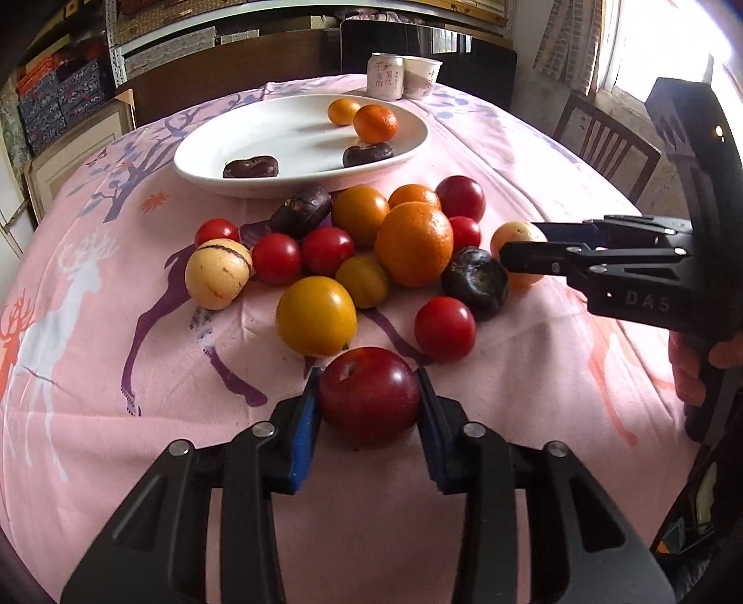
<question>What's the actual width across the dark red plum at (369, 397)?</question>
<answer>About 1.5 in</answer>
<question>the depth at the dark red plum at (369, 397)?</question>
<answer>About 3.7 in</answer>
